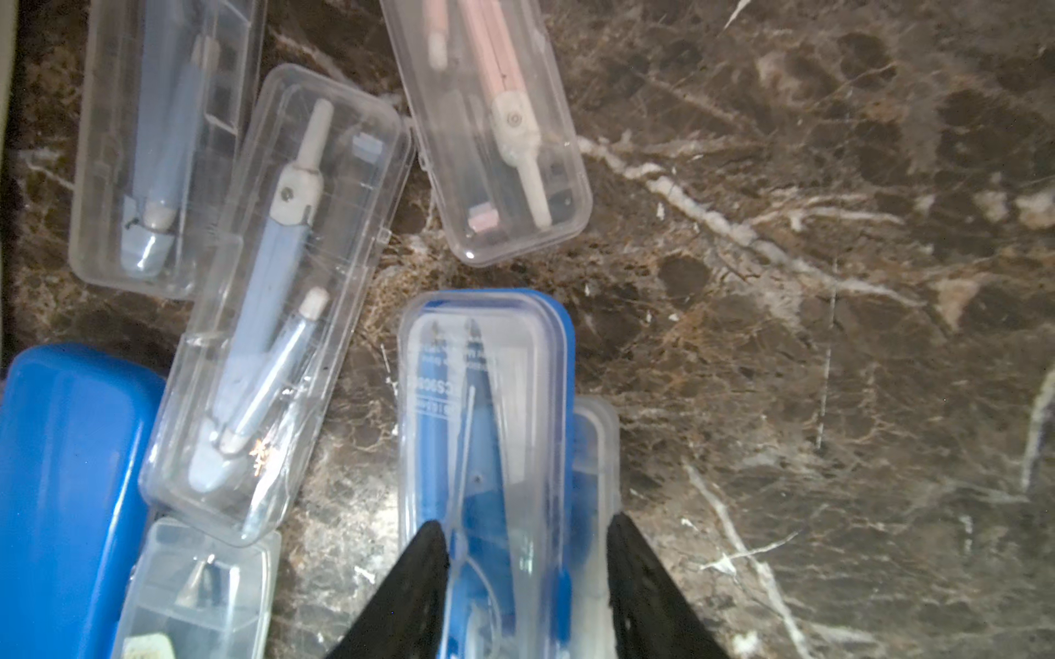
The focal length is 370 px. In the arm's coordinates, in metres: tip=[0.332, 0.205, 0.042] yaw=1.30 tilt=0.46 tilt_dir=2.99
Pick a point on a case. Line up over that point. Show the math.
Case: pixel (324, 163)
Where the gripper would land: (527, 537)
Offset right in the picture ≈ -0.068 m
Offset up in the picture ≈ 0.098 m
Picture right, in the arm's axes = (cos(yaw), sin(yaw)) = (cos(1.30), sin(1.30)) = (0.267, 0.964)
Picture up, in the arm's axes = (-sin(yaw), cos(yaw)) = (-0.964, 0.267)
Move = offset right × picture right + offset up × picture up = -0.068 × (0.267, 0.964) + 0.098 × (-0.964, 0.267) = (-0.113, -0.039) m
Target = tip + move = (0.332, 0.205) + (-0.113, -0.039) = (0.219, 0.166) m
Distance to move = √((-0.113)² + (-0.039)²) = 0.120 m
Lined up before moving (within 0.02 m)? 0.120 ≥ 0.02, so no
